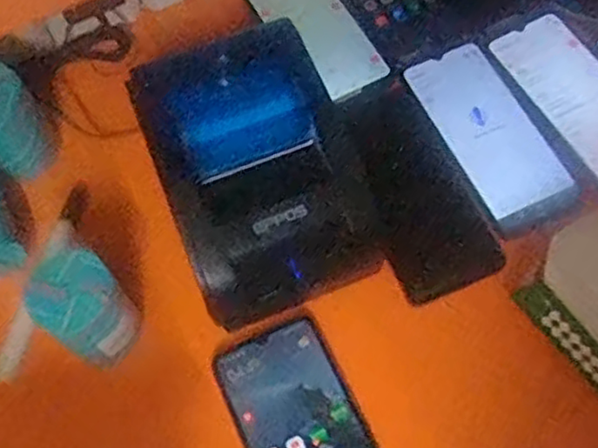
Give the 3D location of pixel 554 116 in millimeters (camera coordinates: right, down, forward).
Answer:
(189, -80, 501)

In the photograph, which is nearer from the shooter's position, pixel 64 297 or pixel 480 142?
pixel 64 297

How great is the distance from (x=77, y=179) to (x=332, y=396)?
0.248 metres

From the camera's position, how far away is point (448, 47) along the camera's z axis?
0.542m

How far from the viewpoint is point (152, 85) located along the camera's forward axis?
0.463 metres

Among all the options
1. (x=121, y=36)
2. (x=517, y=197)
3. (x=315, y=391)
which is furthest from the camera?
(x=121, y=36)

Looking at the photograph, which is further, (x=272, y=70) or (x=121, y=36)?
(x=121, y=36)

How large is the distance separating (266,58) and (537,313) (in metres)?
0.240

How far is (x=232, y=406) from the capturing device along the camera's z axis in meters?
0.439

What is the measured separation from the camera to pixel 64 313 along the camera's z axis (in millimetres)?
391

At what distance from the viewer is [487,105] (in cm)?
51.0

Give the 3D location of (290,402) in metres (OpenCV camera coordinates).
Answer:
(-0.005, 0.113, 0.437)

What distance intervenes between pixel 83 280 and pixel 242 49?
7.12 inches

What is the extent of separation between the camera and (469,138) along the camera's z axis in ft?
1.652

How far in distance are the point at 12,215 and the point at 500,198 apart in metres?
0.349

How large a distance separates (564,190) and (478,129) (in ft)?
0.250

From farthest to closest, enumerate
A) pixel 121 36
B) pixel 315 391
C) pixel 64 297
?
pixel 121 36
pixel 315 391
pixel 64 297

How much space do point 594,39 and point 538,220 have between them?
16.2 centimetres

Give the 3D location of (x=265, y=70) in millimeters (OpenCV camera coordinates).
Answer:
(-23, -104, 458)

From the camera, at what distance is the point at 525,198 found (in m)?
0.486

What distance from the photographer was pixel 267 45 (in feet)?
1.475

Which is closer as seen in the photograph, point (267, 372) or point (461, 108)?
point (267, 372)

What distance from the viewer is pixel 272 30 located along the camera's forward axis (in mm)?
444
